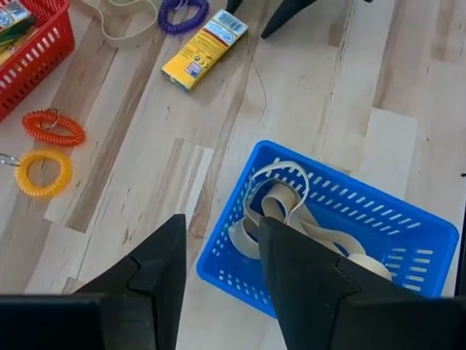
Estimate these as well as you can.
<question>How far back from the lens is the blue basket?
A. 15 centimetres B. 42 centimetres C. 25 centimetres D. 70 centimetres</question>
<answer>C. 25 centimetres</answer>
<question>Is the width of the yellow coil at <39, 192> above 2.8 centimetres?
A. No B. Yes</question>
<answer>B. Yes</answer>
<question>Would a ruler show the orange coil at <39, 117> as wider than 6 centimetres?
A. Yes B. No</question>
<answer>B. No</answer>
<question>Figure out the length of the orange coil at <39, 117>.
A. 6 centimetres B. 16 centimetres C. 10 centimetres D. 25 centimetres</question>
<answer>A. 6 centimetres</answer>
<question>Need depth of the yellow coil at <39, 192> from the camera.
A. 29 centimetres B. 95 centimetres C. 16 centimetres D. 53 centimetres</question>
<answer>A. 29 centimetres</answer>
<question>What's the depth of the orange coil at <39, 117> in this frame?
A. 17 centimetres B. 31 centimetres C. 57 centimetres</question>
<answer>B. 31 centimetres</answer>
